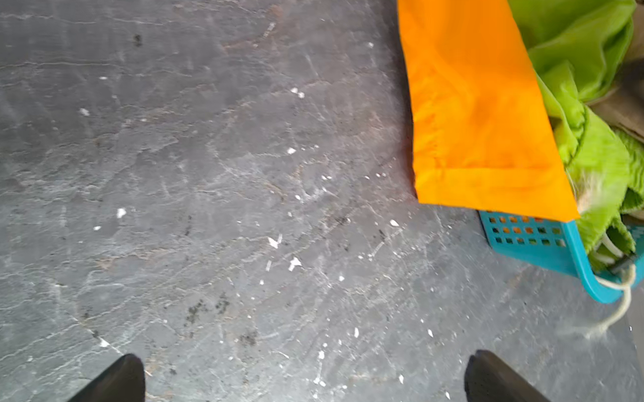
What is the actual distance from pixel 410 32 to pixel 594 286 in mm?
255

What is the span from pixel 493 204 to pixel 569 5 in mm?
172

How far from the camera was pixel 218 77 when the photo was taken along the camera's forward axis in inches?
10.45

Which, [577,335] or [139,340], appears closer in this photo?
[139,340]

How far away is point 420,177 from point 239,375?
0.221 meters

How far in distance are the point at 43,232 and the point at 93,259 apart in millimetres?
32

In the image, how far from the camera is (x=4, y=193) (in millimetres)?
192

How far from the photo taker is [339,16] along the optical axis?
334 mm

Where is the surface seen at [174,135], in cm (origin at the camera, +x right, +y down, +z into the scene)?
(-11.1, -4.6, 24.3)

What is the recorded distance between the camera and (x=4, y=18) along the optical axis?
0.202 metres

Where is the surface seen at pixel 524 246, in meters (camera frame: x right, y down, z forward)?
(0.199, 0.041, 0.340)

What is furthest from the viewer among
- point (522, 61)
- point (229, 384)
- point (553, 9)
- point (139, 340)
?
point (553, 9)

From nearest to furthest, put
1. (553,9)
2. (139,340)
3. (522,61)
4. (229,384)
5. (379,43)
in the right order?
(139,340), (229,384), (522,61), (553,9), (379,43)

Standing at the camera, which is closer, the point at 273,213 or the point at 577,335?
the point at 273,213

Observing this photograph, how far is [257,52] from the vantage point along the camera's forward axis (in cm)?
28.5

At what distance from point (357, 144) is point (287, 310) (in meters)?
0.156

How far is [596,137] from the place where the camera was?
0.279 m

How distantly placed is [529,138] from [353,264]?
17.3 cm

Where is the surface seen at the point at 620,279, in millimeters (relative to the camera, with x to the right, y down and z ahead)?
(254, 63, 300)

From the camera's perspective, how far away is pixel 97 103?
222 mm

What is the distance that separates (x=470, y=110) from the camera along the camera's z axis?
29.8 centimetres

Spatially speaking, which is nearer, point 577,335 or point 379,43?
point 379,43

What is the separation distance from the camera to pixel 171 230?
0.767ft
